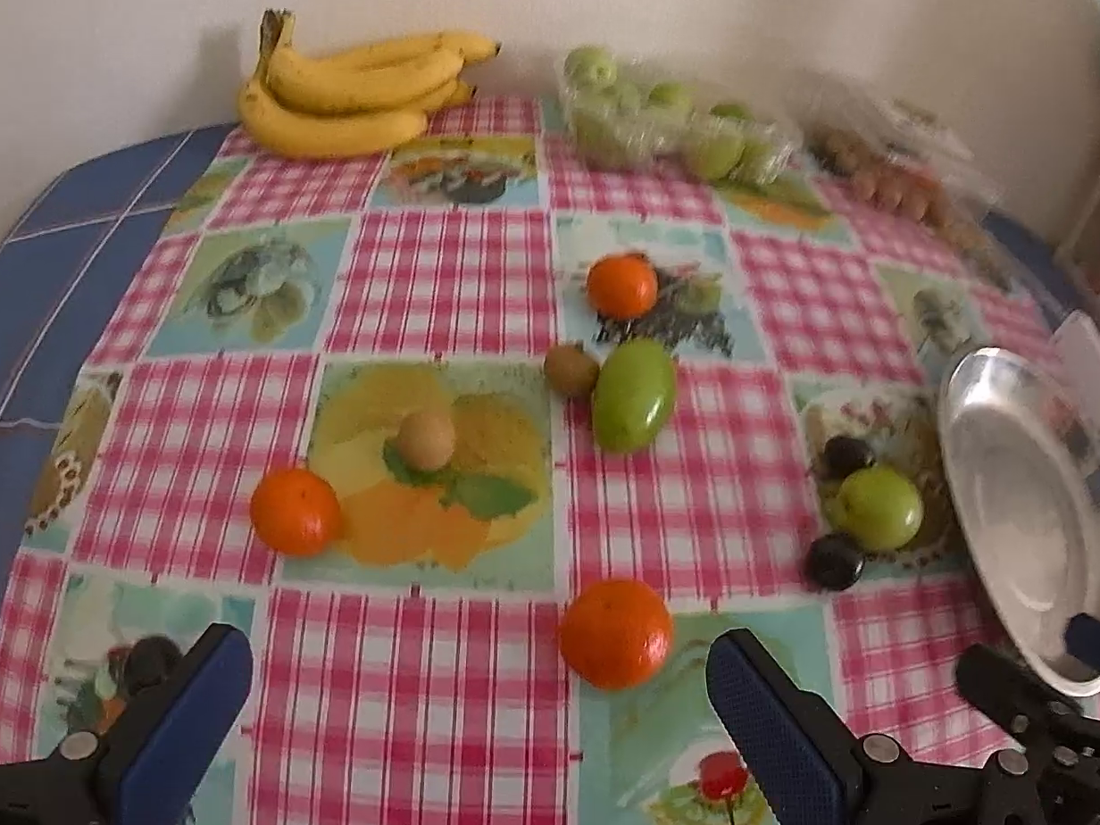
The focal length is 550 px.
I need the width of the small tan fruit. Give it in cm. Answer: 2.7 cm
What distance separates the small tan fruit from the camera? Give it in cm. Answer: 22.8 cm
Please report the distance between the lens and the kiwi. Give it in cm. Answer: 24.2 cm
The kiwi at (571,368) from the green mango at (633,395), distance? Give it in cm. Answer: 3.4 cm
